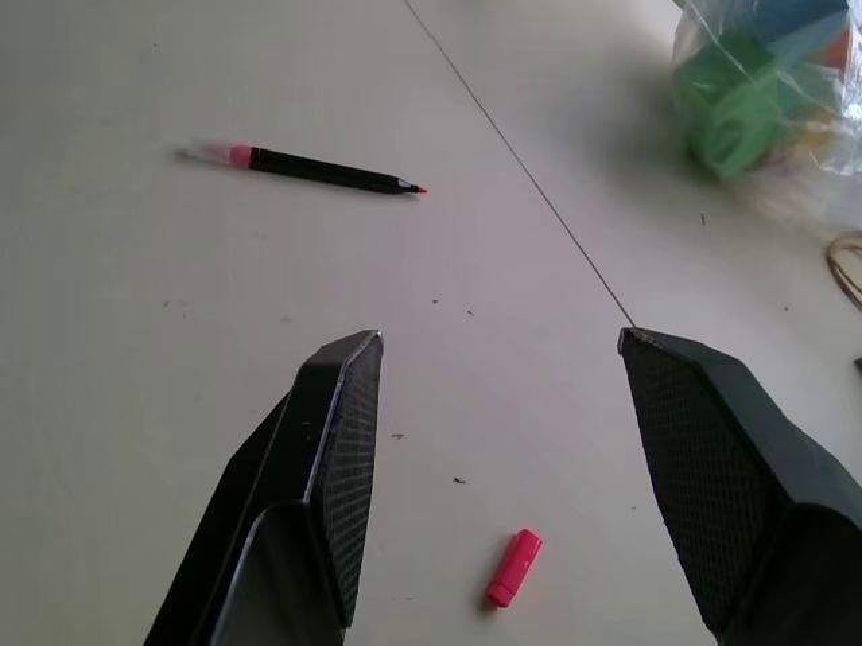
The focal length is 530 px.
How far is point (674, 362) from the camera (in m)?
0.08
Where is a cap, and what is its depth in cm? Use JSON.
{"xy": [512, 567], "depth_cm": 20.8}
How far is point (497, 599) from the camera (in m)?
0.20
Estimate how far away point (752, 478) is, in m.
0.06
